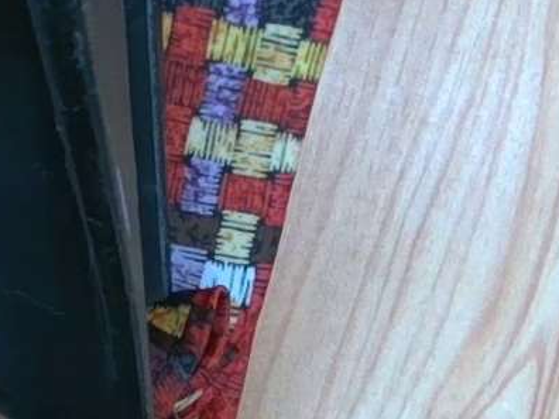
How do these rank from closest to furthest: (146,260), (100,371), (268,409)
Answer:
1. (100,371)
2. (146,260)
3. (268,409)

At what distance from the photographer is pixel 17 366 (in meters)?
0.10

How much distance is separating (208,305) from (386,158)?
40 millimetres

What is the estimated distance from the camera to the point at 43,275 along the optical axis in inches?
3.72

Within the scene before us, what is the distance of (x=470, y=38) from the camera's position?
164 mm

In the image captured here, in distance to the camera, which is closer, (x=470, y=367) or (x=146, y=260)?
(x=146, y=260)

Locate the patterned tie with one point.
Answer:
(251, 67)

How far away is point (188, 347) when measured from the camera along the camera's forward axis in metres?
0.14

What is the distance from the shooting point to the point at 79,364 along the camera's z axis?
10.4 centimetres

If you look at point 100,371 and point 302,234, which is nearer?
point 100,371

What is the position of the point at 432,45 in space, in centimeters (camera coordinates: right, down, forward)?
(2.4, -2.7, 16.3)

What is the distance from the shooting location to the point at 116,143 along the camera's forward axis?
80mm

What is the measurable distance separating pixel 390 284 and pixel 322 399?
0.02 m

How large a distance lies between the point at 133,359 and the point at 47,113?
0.03 metres

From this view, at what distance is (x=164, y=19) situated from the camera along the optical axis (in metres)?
0.15

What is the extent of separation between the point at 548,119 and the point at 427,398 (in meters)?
0.05

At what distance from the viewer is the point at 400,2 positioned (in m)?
0.16

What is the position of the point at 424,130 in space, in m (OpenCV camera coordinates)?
(0.023, -0.013, 0.162)
